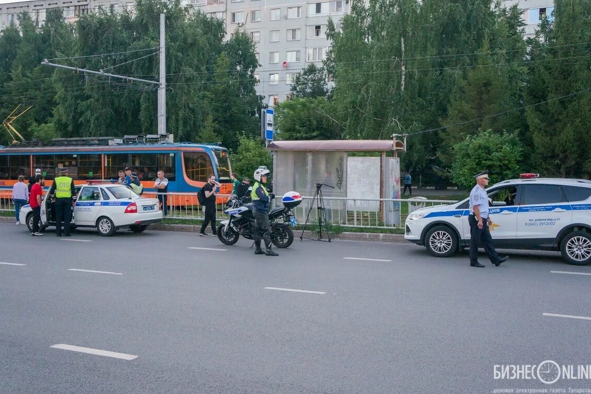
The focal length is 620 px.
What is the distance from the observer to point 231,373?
5386 millimetres

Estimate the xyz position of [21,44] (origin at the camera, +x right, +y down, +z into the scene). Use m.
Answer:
(-29.02, -16.15, 65.20)

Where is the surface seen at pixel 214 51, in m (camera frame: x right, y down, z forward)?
(-7.62, -13.69, 57.78)

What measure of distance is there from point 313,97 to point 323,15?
1061cm

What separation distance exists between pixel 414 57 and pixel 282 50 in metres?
34.7

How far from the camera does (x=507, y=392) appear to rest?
498cm

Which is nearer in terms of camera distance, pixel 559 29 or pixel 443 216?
pixel 443 216

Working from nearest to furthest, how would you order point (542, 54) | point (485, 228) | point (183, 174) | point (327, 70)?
point (485, 228) < point (183, 174) < point (542, 54) < point (327, 70)

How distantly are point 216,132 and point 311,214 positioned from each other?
4069 cm

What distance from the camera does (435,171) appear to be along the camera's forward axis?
143 feet

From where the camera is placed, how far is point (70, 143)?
2900cm

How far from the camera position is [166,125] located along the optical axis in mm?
40535

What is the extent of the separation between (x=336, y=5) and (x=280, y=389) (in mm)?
65462

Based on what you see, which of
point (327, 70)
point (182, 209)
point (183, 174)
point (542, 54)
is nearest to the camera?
point (182, 209)

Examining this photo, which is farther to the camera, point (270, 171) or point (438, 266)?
point (270, 171)

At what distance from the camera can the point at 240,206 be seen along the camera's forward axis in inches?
611

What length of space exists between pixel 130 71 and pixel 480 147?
2275 cm

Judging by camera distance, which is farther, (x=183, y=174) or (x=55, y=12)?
(x=55, y=12)

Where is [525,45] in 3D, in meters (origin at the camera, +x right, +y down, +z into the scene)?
(15.97, -10.52, 42.67)

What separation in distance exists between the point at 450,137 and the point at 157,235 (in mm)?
22484

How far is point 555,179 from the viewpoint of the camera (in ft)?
41.4

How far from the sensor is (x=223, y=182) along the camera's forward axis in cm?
2708

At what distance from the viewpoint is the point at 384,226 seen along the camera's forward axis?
17.0m
